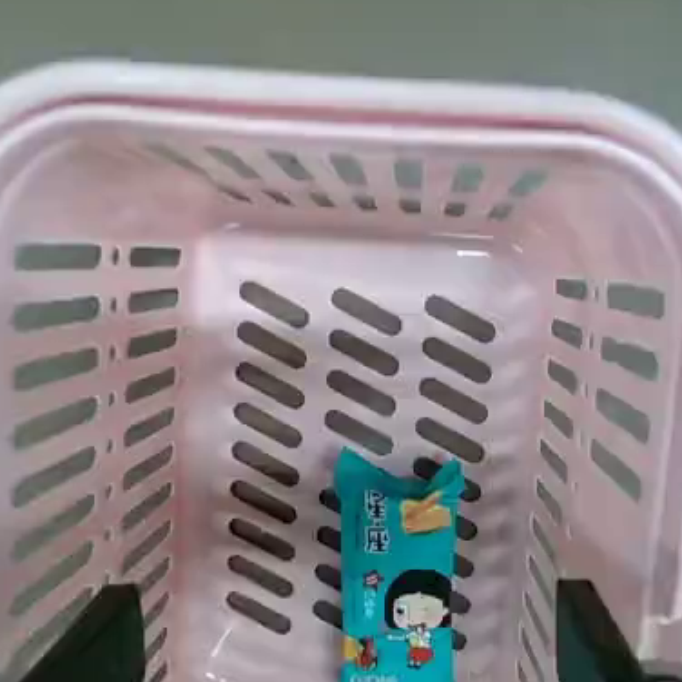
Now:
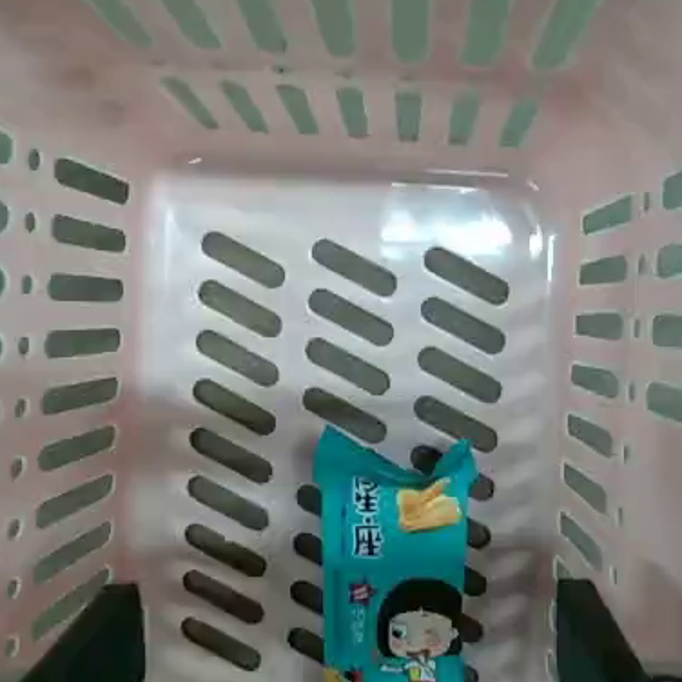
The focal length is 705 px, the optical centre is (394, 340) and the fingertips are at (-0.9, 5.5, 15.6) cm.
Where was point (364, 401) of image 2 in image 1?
[375, 421]
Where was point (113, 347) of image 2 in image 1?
[171, 382]
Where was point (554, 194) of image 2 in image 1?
[533, 257]
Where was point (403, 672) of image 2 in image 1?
[405, 640]
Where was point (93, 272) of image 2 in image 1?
[156, 329]
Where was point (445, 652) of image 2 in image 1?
[438, 625]
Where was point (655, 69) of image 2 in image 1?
[593, 217]
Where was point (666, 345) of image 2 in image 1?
[603, 414]
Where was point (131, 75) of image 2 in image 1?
[189, 185]
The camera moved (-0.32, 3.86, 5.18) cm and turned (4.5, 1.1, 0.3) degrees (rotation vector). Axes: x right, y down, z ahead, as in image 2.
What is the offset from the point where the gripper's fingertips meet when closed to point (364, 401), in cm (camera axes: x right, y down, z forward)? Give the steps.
In image 1: (375, 421)
Lens distortion: small
With the camera's turn undone = (375, 421) rotated by (-4.5, -1.1, -0.3) degrees = (362, 478)
Disparity in y = 478 - 401 = 77 px
Pixels from centre = 478 - 340 = 138 px
Depth = (focal length * move down - pixels from centre * move ahead) / disparity = (705 * 3.86 - 138 * 5.18) / 77 = (2721.3 - 714.84) / 77 = 2006.46 / 77 = 26.1 cm
Right of the camera = (x - centre x) * depth / focal length = (364 - 394) * 26.1 / 705 = -1.1 cm
Down from the camera = (y - centre y) * depth / focal length = (401 - 340) * 26.1 / 705 = 2.3 cm
From the fingertips = (right, down, depth) - fingertips = (-1.1, 2.3, 26.1) - (-0.9, 5.5, 15.6) = (-0.2, -3.2, 10.5) cm
Is that point where the fingertips would close? no
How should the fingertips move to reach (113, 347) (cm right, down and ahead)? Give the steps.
In image 1: (171, 382)
Lens distortion: small
With the camera's turn undone = (171, 382) rotated by (-4.5, -1.1, -0.3) degrees = (155, 440)
Disparity in y = 440 - 347 = 93 px
Pixels from centre = 440 - 340 = 100 px
Depth = (focal length * move down - pixels from centre * move ahead) / disparity = (705 * 3.86 - 100 * 5.18) / 93 = (2721.3 - 518) / 93 = 2203.3 / 93 = 23.7 cm
Right of the camera = (x - centre x) * depth / focal length = (113 - 394) * 23.7 / 705 = -9.4 cm
Down from the camera = (y - centre y) * depth / focal length = (347 - 340) * 23.7 / 705 = 0.2 cm
From the fingertips = (right, down, depth) - fingertips = (-9.4, 0.2, 23.7) - (-0.9, 5.5, 15.6) = (-8.5, -5.3, 8.1) cm
Is that point where the fingertips would close? no
